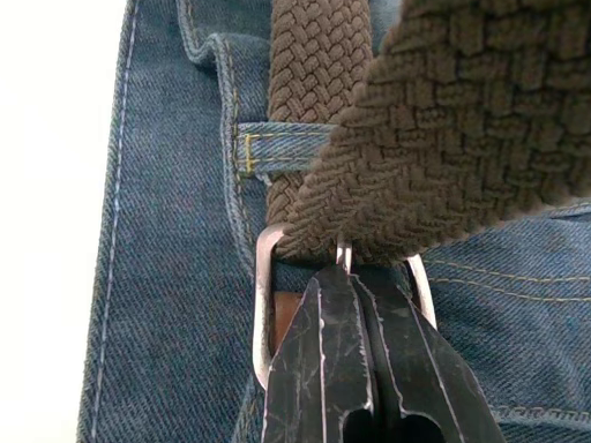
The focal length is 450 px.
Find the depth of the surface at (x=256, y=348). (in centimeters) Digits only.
9.5
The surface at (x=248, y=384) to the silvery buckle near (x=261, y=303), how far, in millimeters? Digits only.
17
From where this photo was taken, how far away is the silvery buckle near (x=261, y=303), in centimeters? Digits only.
9.8
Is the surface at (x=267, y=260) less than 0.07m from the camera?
no
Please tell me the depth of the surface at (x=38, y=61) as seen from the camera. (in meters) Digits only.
0.137
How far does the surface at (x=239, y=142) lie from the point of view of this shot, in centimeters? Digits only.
11.5
